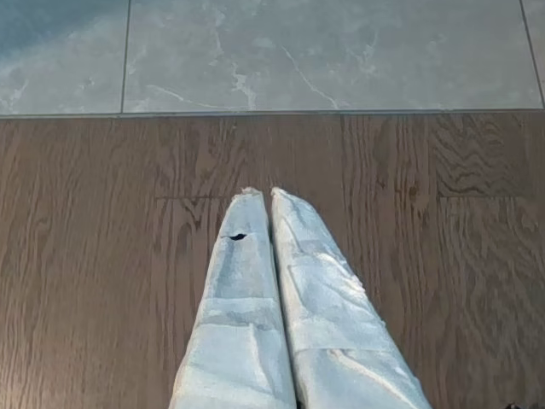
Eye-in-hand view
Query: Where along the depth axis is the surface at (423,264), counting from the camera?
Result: The depth is 75 centimetres.
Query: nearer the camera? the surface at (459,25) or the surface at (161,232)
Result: The surface at (161,232) is in front.
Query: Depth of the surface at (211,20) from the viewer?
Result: Estimated at 88 centimetres.
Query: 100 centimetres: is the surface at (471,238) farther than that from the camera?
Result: No.
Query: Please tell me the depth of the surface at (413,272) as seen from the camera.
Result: I'd estimate 74 centimetres.
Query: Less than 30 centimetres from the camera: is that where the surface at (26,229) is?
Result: No.
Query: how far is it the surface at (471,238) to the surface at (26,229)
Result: Approximately 60 centimetres.
